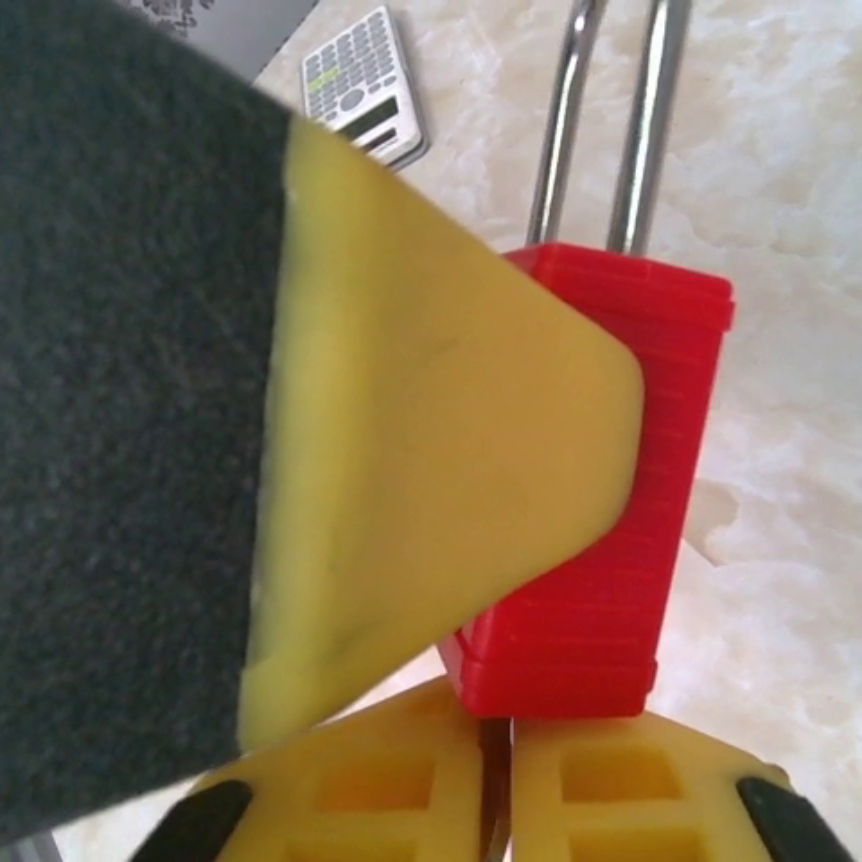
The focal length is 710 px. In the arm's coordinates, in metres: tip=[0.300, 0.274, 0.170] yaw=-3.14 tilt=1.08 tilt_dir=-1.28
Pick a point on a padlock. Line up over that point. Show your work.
Padlock: pixel (566, 650)
Where the gripper would land: (723, 799)
Offset right in the image ≈ 0.019 m (measured in the arm's xy plane; from this camera angle, the point appears left of the landing spot)
Offset up in the image ≈ 0.000 m
Image right, in the arm's axes = (cos(yaw), sin(yaw)) = (cos(-3.14), sin(-3.14)) = (-1.000, -0.002)
Image up, in the arm's axes = (-sin(yaw), cos(yaw)) = (0.002, -1.000)
Move = offset right · image right + offset up · image up = 0.019 · (-1.000, -0.002) + 0.000 · (0.002, -1.000) = (-0.019, 0.000) m
Target = tip + move = (0.300, 0.274) + (-0.019, 0.000) = (0.281, 0.274) m
Distance to move = √((-0.019)² + 0.000²) = 0.019 m
Lined up before moving (within 0.02 m)? 0.019 < 0.02, so yes
